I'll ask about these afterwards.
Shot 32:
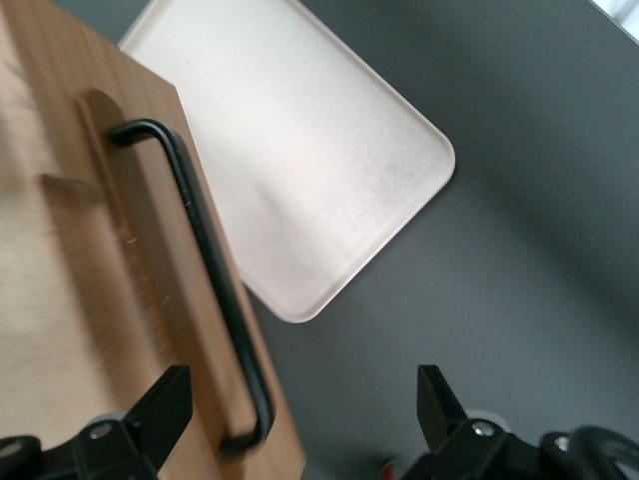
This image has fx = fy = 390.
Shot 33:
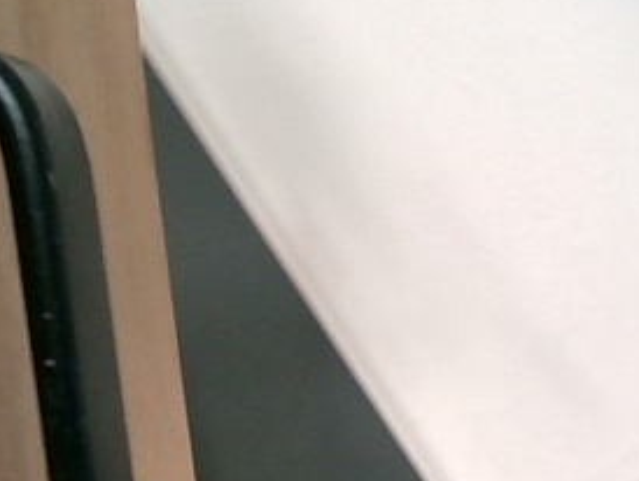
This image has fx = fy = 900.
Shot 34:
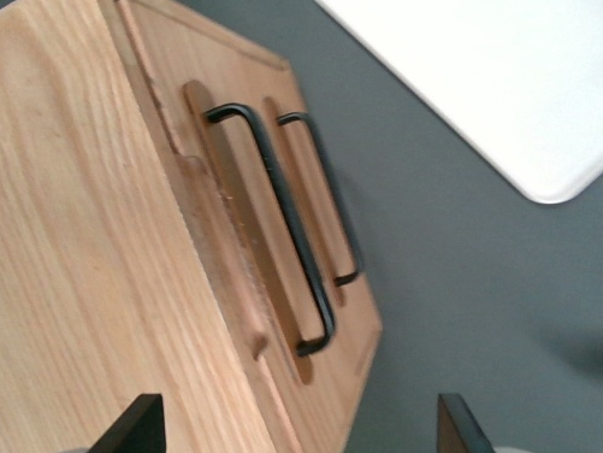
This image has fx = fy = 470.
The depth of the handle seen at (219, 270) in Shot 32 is 19.3 centimeters.
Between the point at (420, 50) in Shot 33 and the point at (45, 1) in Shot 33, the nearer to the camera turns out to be the point at (45, 1) in Shot 33.
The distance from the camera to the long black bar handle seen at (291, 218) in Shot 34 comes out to 29.4 centimeters.
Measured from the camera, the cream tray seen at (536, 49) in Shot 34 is 47.6 centimeters away.
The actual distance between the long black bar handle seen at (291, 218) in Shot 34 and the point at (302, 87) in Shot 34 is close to 30.5 centimeters.
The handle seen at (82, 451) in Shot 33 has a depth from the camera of 12.8 centimeters.
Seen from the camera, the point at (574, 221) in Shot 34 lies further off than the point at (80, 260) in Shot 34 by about 22.9 centimeters.
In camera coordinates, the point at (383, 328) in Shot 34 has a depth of 58.2 centimeters.
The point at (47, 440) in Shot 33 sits 12.8 centimeters from the camera.
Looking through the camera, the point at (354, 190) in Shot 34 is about 56.0 centimeters away.
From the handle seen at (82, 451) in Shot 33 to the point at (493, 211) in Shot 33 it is 27.8 centimeters.
